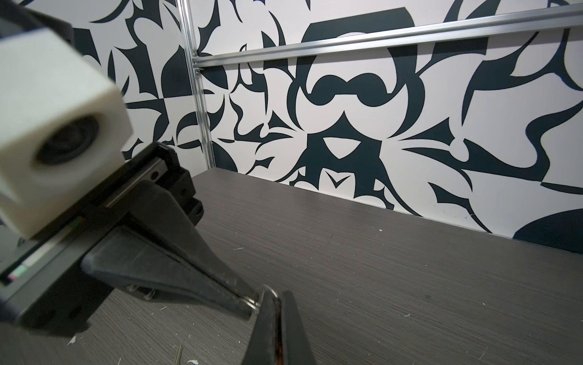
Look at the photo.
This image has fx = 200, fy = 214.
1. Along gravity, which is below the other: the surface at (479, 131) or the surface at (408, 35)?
surface at (479, 131)
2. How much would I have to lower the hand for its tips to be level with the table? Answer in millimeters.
244
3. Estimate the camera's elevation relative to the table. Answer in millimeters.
331
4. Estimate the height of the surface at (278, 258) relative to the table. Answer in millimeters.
0
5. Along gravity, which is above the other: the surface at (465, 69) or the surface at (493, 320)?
surface at (465, 69)
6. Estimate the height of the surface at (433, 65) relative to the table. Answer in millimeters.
344
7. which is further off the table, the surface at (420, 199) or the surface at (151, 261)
surface at (151, 261)
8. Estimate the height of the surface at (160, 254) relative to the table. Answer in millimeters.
263
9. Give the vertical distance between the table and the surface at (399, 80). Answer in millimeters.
315
